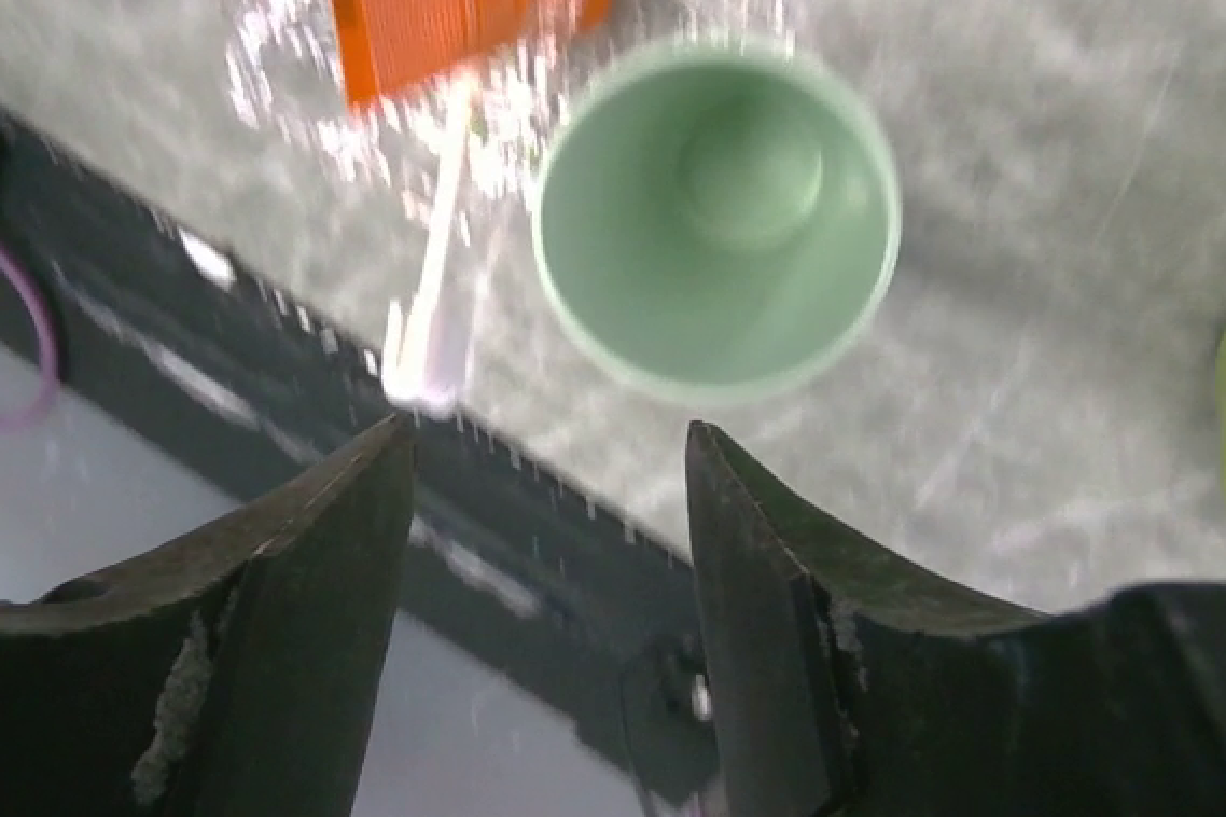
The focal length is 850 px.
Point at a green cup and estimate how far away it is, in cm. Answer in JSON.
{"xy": [716, 223], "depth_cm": 32.9}
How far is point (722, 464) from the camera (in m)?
0.117
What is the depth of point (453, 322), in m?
0.378
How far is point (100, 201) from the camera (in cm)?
40.9
